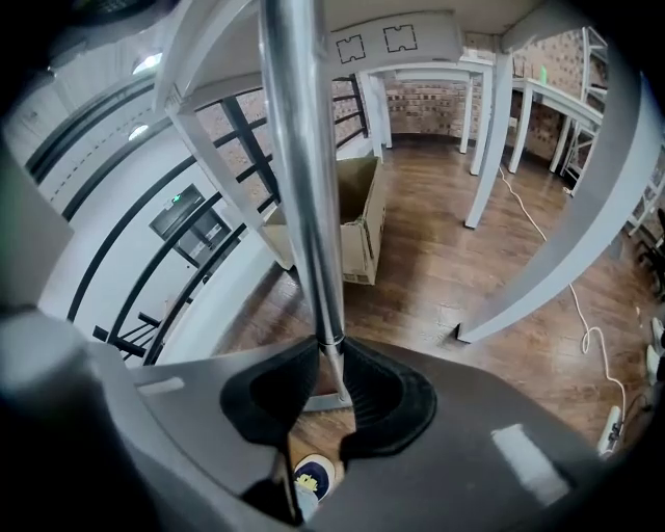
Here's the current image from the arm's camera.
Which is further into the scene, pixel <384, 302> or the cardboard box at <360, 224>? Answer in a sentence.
That would be pixel <384, 302>.
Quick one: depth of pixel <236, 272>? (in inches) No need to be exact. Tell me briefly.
23 inches.
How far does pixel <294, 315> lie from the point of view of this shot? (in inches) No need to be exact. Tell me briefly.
Looks like 20 inches.
